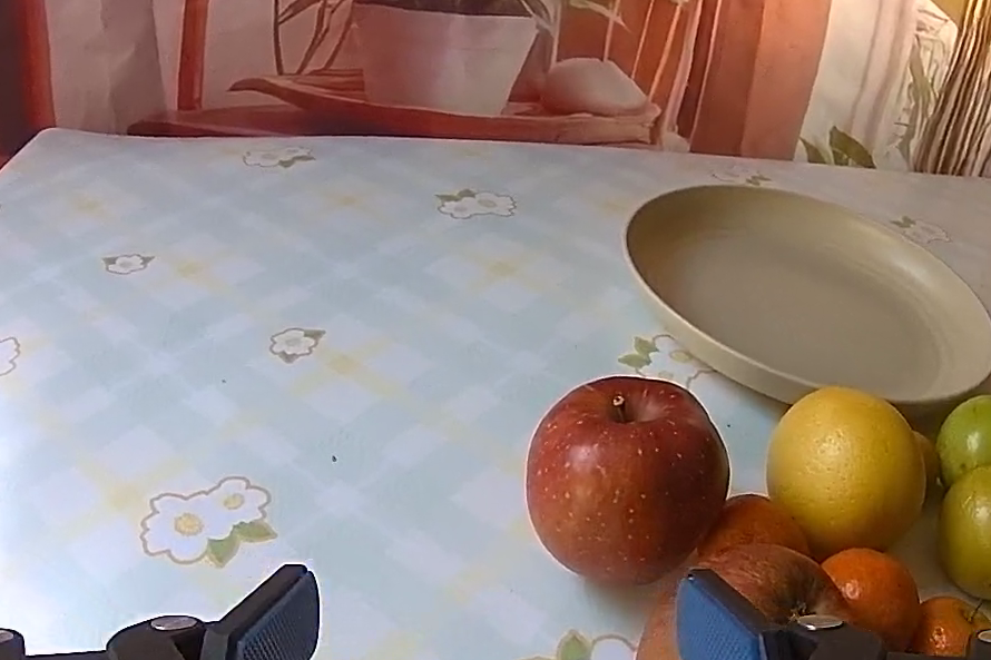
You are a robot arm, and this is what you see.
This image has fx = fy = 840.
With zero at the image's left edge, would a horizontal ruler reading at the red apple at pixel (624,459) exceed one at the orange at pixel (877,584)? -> No
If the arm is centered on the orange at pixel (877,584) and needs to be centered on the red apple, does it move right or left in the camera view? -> Left
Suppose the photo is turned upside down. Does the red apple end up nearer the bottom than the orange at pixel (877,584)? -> Yes
